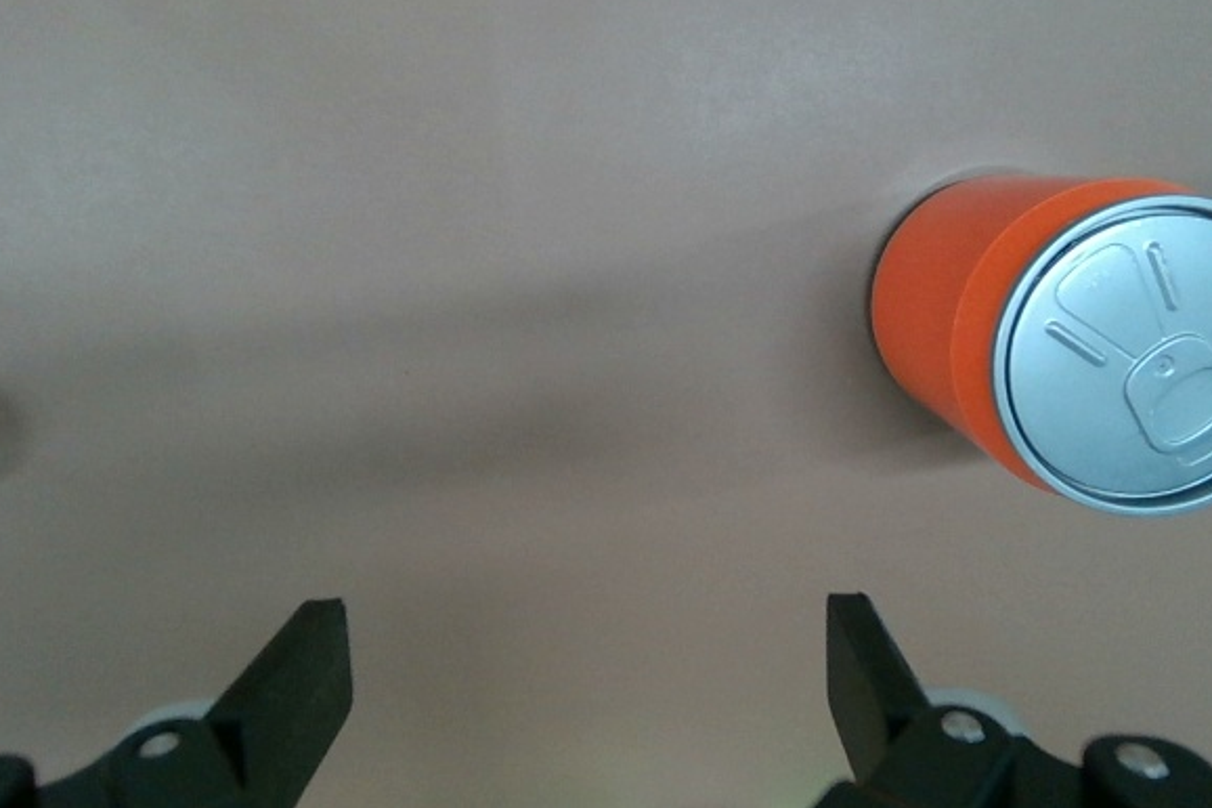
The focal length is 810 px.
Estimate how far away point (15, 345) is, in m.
0.617
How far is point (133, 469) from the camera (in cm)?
63.5
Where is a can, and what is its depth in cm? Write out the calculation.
Location: (1106, 330)
Opposite edges: (1084, 503), (1094, 180)
Size in the image = sqrt((1094 - 1084)^2 + (503 - 180)^2) = 323 px
True size ≈ 16.9 cm
Depth = focal length * true size / size in the image = 810 * 16.9 / 323 = 42.4 cm
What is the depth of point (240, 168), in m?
0.592
